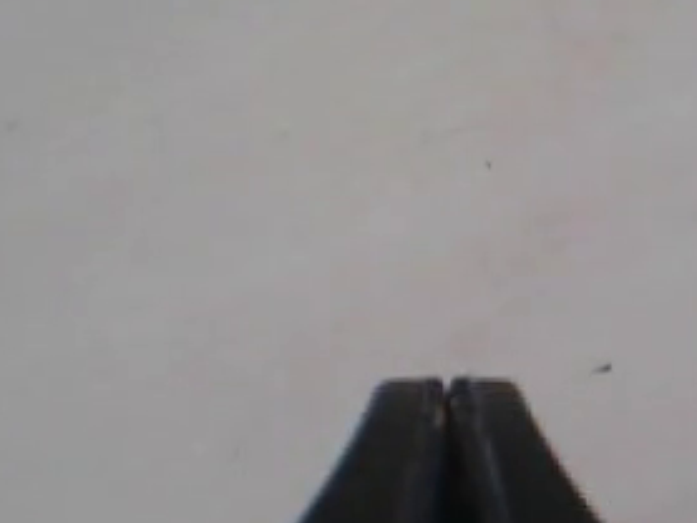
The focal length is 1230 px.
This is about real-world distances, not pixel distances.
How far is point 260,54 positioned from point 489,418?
0.864 feet

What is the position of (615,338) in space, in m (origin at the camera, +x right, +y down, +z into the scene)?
(0.071, 0.020, 0.329)

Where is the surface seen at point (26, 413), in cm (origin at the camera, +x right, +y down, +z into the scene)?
(-8.3, 3.9, 33.5)

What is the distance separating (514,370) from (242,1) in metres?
0.133

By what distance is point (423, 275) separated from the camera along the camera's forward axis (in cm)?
33.7

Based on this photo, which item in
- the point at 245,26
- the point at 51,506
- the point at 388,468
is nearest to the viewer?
the point at 388,468

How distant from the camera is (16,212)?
350 millimetres

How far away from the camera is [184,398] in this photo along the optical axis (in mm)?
333

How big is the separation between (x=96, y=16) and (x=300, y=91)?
0.065 metres

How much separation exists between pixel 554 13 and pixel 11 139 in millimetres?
159

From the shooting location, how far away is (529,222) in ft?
1.109

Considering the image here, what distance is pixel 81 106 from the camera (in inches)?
14.04

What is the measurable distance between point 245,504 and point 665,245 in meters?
0.130

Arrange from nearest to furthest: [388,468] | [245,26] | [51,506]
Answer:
[388,468] → [51,506] → [245,26]

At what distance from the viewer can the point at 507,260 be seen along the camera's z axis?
0.336 m

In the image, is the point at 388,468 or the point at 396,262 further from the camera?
the point at 396,262

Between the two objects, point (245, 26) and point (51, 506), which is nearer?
point (51, 506)

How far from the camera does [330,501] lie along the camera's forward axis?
0.094m

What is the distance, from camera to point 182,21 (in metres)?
0.361

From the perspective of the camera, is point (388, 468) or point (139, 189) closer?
point (388, 468)

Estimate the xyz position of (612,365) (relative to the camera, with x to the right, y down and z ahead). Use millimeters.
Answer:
(70, 28, 327)

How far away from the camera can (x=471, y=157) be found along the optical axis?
34.4 cm

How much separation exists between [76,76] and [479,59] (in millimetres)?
116
